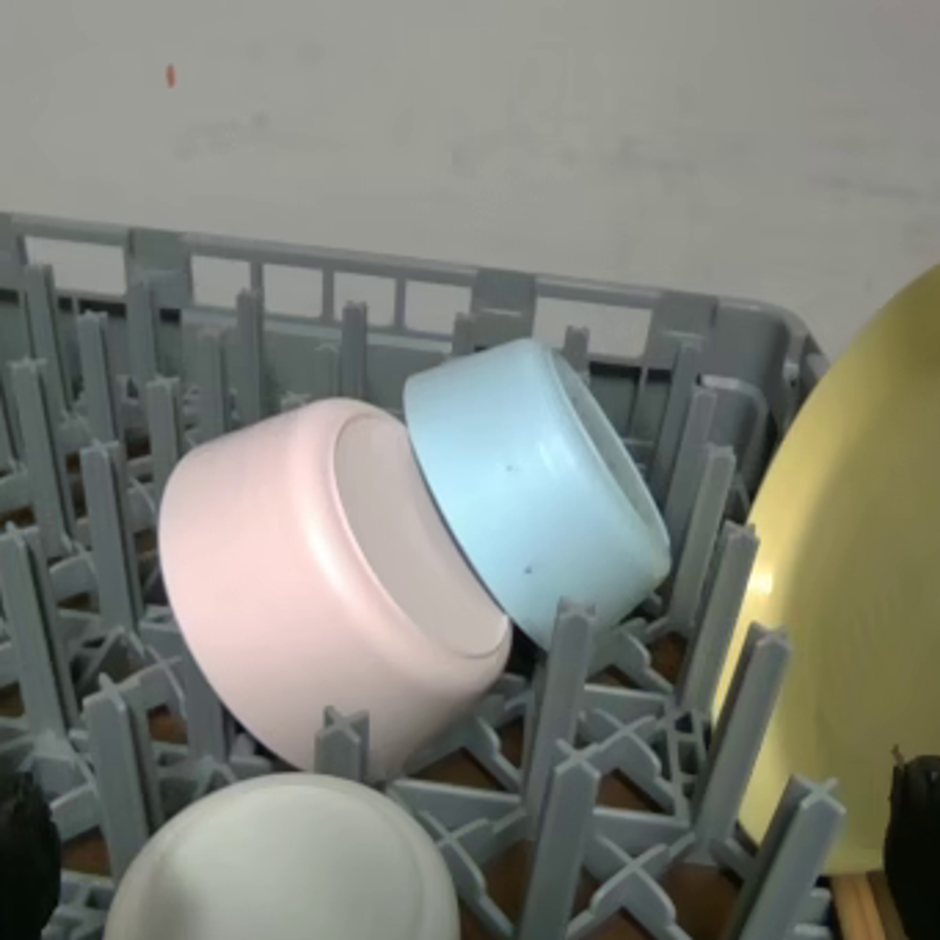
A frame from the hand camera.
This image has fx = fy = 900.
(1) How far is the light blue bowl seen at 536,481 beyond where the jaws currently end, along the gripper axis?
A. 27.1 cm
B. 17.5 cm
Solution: B. 17.5 cm
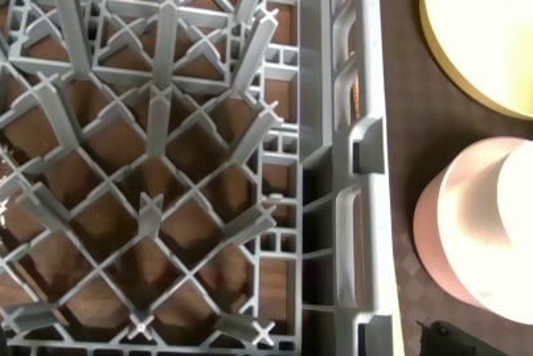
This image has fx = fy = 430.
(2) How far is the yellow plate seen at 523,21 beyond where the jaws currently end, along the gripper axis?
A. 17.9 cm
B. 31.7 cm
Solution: B. 31.7 cm
